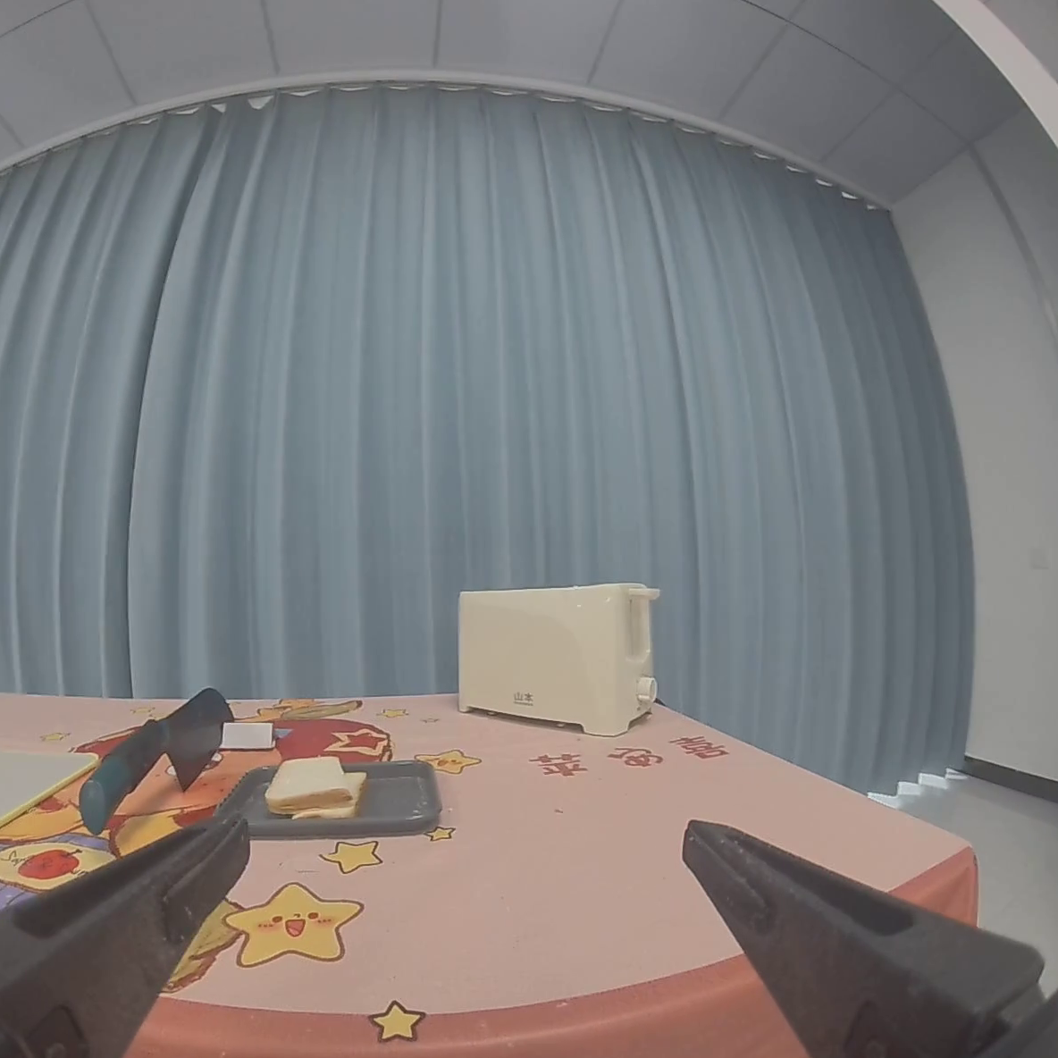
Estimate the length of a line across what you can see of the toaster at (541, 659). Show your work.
True size ≈ 23.5 cm
Opposite edges: (458, 659), (653, 659)
Apparent size = 653 − 458 = 195 px
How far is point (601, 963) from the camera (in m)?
0.163
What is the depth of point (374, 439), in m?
1.158
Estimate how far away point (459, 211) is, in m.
1.177
